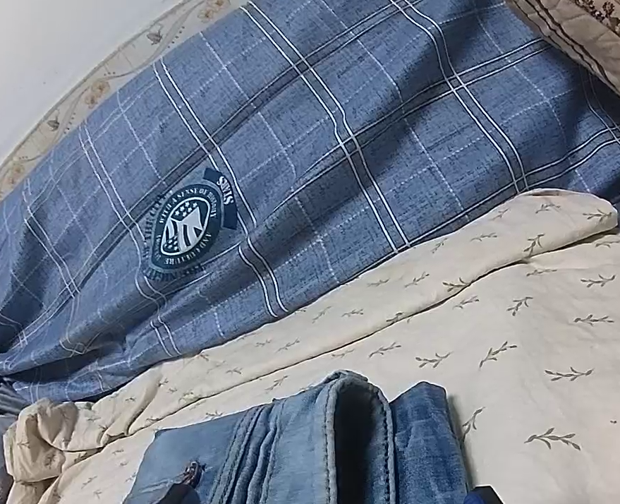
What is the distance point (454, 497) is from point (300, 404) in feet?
0.303

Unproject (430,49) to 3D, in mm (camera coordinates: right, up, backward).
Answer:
(135, 249, -464)

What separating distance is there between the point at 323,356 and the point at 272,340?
9.6 cm

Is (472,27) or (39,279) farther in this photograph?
(39,279)

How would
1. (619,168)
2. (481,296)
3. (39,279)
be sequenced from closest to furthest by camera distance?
(481,296), (619,168), (39,279)

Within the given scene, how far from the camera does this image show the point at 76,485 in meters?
0.434

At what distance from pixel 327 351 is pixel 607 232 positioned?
0.283 meters

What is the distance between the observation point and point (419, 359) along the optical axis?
299 mm

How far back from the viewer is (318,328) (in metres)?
0.430

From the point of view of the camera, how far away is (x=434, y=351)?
0.296 meters

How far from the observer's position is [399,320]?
371 millimetres

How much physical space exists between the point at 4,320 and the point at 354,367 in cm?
64.7

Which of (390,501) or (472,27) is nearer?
(390,501)

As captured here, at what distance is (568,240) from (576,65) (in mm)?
264

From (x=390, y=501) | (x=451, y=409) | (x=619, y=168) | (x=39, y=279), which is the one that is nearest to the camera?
(x=390, y=501)

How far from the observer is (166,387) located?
20.73 inches

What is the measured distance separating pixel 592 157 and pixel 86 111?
0.941m

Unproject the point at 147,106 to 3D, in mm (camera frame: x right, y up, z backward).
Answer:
(-236, 228, -591)

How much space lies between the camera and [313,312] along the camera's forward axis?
47.5 centimetres

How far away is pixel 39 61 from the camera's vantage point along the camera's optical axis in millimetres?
809

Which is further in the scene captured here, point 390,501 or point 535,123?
point 535,123

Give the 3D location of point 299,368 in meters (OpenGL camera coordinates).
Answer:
(-0.010, -0.108, -0.393)

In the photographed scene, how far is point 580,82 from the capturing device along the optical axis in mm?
425
